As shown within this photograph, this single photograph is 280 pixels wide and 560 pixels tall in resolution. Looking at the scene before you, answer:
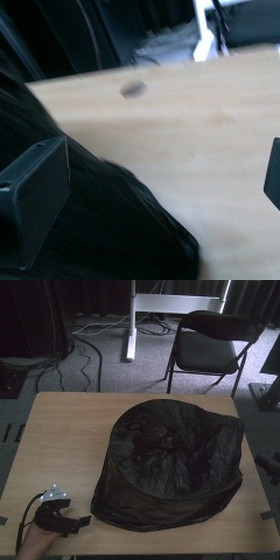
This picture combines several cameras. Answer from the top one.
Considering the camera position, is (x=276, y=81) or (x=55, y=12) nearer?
(x=276, y=81)

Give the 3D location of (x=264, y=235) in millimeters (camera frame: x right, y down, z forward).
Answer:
(110, 84, 222)

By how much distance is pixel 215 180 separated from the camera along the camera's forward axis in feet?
0.917

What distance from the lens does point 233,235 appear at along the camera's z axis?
231 mm

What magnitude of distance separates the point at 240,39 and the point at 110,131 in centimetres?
64.4

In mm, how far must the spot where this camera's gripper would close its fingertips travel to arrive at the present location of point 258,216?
171

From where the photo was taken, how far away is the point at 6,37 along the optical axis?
1.460 m

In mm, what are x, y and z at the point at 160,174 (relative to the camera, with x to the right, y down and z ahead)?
(25, 43, 313)

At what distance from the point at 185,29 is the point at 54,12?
3.576 ft

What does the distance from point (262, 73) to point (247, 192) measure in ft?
0.712

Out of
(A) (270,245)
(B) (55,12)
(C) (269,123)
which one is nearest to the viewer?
(A) (270,245)

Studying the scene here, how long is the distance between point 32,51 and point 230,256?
5.572 feet

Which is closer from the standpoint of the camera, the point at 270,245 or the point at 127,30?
the point at 270,245

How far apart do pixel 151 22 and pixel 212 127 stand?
207.4 cm

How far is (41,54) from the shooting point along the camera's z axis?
159.9cm

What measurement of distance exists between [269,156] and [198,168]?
0.077 meters

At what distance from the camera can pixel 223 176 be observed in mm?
279

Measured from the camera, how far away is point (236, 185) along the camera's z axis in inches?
10.50

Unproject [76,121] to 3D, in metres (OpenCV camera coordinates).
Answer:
(-0.118, -0.034, 0.472)

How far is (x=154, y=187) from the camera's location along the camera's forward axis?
30.2 centimetres

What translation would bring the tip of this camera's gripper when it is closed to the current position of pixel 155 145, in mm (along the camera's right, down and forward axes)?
(12, -1, 240)

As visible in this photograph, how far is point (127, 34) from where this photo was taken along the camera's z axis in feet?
6.197

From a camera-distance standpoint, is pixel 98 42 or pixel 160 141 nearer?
pixel 160 141

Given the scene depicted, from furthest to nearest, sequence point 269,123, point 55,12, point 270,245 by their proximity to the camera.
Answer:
1. point 55,12
2. point 269,123
3. point 270,245

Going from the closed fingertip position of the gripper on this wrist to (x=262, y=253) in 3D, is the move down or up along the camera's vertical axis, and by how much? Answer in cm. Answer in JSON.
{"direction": "down", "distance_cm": 8.8}

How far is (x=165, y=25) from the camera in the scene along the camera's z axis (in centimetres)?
215.4

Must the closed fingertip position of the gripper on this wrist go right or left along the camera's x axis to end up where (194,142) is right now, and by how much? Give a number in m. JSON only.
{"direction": "right", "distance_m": 0.061}
